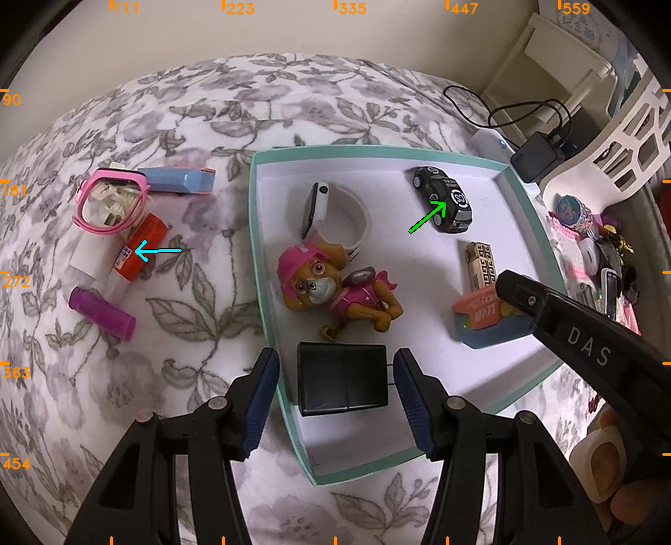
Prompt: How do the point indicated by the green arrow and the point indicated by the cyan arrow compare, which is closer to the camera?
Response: point indicated by the cyan arrow

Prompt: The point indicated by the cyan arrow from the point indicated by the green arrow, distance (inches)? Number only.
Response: 9.7

